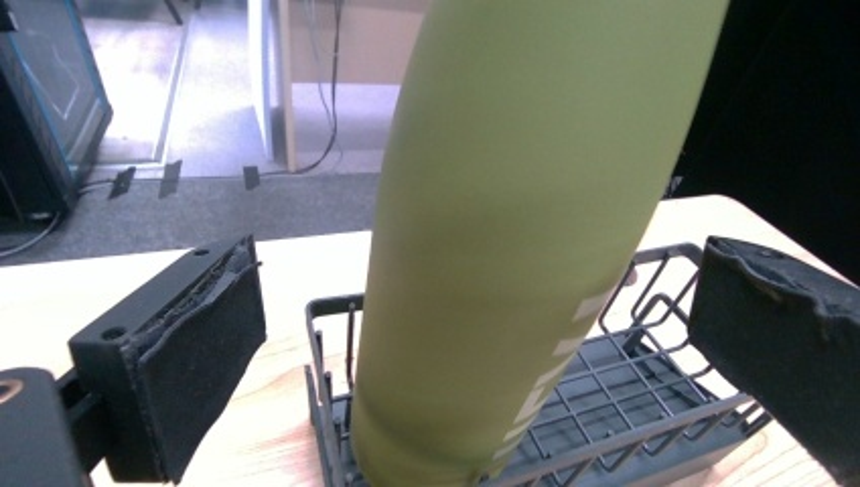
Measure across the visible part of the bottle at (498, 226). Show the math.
Actual size ≈ 6.0 cm
Edge pixels: (379, 189), (625, 267)
Size in the image = √((625 − 379)² + (267 − 189)²) = 258 px
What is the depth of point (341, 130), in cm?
162.7
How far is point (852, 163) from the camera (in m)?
0.90
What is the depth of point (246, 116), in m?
1.85
